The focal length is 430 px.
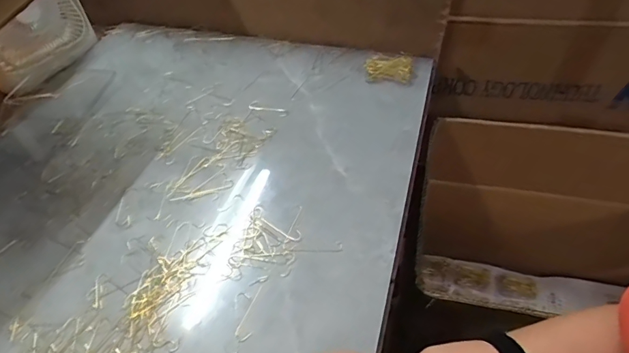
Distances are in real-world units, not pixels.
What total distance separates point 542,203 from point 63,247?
795mm

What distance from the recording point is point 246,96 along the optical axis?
666 millimetres

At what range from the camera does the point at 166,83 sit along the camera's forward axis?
70.0 cm

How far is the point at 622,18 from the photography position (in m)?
0.666

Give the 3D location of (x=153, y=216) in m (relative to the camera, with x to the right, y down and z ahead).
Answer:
(-0.193, 0.048, 0.509)

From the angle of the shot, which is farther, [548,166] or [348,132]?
[548,166]

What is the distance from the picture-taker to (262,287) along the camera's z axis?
43.7 cm

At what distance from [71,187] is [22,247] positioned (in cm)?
9.6

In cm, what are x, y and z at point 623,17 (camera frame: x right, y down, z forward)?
(48.3, -24.9, 66.6)

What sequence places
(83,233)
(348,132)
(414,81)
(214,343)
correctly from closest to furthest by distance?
(214,343) < (83,233) < (348,132) < (414,81)

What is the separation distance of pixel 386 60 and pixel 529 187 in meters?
0.370

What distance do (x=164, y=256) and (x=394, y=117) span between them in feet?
1.162

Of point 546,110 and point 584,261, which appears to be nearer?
point 546,110

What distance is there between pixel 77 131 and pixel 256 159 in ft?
0.925

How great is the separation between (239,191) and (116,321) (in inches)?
7.74

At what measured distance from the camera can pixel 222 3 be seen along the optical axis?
2.559 ft

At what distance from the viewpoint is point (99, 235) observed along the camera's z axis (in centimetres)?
49.5

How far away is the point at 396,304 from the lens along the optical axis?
536 millimetres

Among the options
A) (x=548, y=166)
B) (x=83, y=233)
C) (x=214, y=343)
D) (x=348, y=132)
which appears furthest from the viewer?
(x=548, y=166)

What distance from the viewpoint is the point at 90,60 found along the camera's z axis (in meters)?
0.773

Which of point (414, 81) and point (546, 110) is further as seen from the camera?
point (546, 110)

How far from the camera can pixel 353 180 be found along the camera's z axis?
1.763 ft

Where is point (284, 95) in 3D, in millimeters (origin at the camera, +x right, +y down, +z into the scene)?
(-48, -128, 669)
